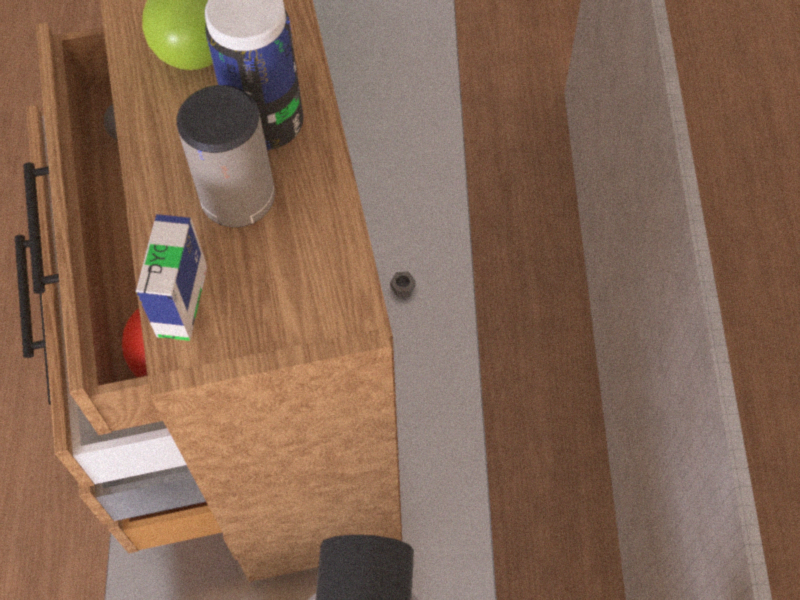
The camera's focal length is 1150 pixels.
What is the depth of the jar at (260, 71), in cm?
96.1
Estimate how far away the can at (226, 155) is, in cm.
94.4
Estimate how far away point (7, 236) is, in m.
2.49
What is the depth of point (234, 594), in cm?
148.0
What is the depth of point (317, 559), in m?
1.46
